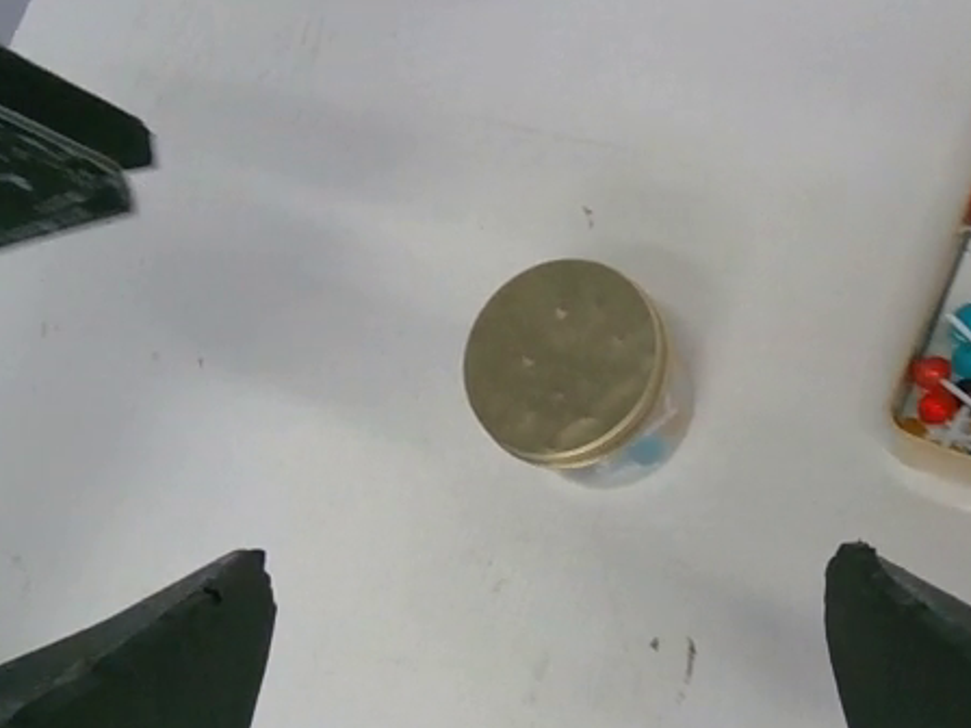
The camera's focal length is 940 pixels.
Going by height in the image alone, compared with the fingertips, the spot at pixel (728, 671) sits lower.
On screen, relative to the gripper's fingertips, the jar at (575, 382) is higher.
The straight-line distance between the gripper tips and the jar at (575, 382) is 219 mm.
